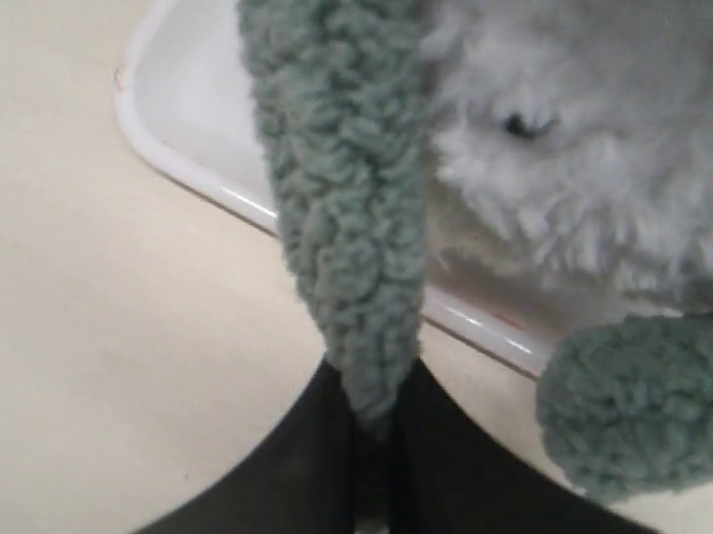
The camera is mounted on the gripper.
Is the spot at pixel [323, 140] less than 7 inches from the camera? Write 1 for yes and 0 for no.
1

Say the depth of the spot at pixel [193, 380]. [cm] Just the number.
17.0

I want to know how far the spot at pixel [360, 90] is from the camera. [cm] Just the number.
8.3

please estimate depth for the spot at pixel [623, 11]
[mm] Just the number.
70

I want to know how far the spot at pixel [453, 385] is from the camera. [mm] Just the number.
161

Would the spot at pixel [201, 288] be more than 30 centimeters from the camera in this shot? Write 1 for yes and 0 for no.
0

